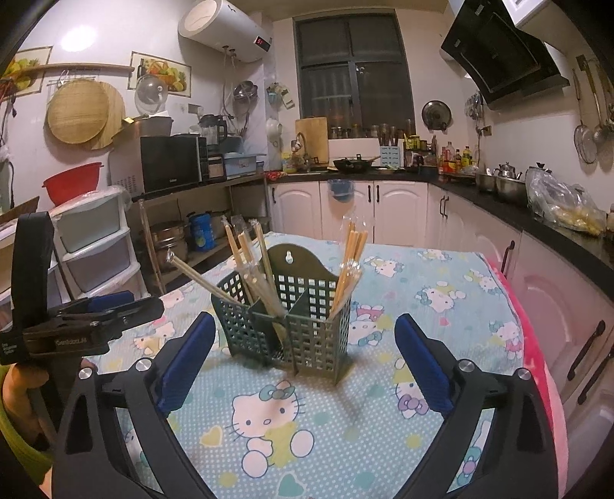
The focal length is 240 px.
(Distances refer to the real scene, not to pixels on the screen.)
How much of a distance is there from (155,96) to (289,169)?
142.4cm

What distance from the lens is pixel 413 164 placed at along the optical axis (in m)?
1.822

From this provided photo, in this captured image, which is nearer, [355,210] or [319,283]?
[319,283]

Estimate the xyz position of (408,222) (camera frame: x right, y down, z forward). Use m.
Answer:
(0.774, -0.222, 1.633)

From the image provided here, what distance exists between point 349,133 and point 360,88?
1.735 ft

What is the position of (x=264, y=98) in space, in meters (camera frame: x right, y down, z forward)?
(-0.377, -1.419, 1.816)

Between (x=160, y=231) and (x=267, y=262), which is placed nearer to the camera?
(x=267, y=262)

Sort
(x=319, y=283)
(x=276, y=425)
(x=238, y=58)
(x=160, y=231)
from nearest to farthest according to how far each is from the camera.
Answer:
(x=276, y=425) < (x=319, y=283) < (x=160, y=231) < (x=238, y=58)

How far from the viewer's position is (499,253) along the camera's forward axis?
537 millimetres

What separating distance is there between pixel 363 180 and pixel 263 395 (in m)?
1.607

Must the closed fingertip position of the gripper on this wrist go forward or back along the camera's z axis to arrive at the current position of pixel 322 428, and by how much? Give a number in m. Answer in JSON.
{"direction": "forward", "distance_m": 0.081}

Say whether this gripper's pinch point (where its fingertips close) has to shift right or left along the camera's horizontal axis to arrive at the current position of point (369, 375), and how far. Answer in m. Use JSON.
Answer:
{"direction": "right", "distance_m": 0.085}

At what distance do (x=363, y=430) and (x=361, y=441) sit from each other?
1.5 centimetres

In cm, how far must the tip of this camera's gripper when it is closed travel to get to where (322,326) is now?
12.8

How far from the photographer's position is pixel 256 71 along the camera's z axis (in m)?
1.714

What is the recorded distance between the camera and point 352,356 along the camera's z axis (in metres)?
0.317

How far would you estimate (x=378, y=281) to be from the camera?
517 mm

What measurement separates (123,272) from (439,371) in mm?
1049

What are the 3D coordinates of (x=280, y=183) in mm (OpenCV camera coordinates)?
(-197, -547, 1814)

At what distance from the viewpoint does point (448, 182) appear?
3.494 feet

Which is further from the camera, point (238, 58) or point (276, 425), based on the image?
point (238, 58)

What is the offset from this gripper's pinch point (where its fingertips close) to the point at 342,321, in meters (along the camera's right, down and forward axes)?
(0.041, 0.042, 0.128)

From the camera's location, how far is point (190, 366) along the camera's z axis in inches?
3.24

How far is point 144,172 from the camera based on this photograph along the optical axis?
0.786 meters

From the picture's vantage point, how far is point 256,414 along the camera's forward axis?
9.15 inches

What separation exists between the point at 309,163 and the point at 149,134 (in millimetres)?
1550

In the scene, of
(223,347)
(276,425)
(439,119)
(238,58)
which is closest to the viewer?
(276,425)
